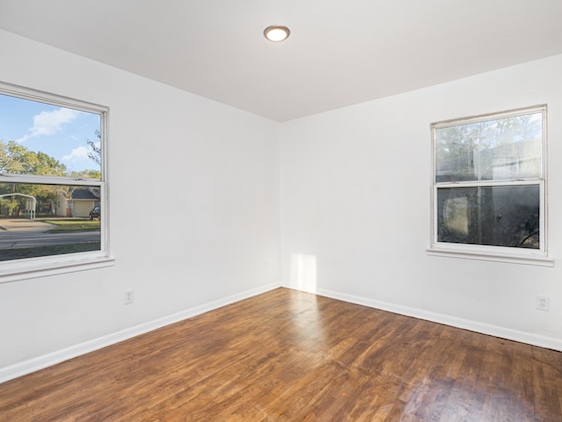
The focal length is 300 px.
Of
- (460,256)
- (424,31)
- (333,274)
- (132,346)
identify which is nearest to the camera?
(424,31)

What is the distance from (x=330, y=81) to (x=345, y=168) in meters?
1.21

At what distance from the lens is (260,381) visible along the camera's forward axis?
2185 millimetres

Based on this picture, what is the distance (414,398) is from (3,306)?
298 cm

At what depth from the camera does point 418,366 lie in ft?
7.99

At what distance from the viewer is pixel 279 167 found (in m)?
4.67

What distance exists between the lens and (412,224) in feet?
11.5

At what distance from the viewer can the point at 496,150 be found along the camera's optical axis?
3080 mm

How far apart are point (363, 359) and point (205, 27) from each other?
9.37 feet

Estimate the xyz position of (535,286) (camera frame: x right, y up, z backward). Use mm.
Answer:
(2294, -677, -2824)

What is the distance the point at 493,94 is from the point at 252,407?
11.3ft

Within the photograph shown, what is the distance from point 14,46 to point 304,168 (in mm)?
3306

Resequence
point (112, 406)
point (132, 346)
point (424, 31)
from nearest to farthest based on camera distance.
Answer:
1. point (112, 406)
2. point (424, 31)
3. point (132, 346)

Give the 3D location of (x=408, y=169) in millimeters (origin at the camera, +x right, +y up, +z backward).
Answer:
(1450, 476, -3510)

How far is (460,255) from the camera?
3.18 meters

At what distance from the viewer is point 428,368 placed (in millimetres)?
2410

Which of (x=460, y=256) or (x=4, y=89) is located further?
(x=460, y=256)

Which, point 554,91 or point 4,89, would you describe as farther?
point 554,91

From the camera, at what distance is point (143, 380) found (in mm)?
2153

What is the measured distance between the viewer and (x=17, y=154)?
227 cm

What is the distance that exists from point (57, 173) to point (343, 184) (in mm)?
3147

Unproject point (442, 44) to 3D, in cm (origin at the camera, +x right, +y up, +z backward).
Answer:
(129, 133, -247)

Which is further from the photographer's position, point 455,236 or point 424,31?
point 455,236
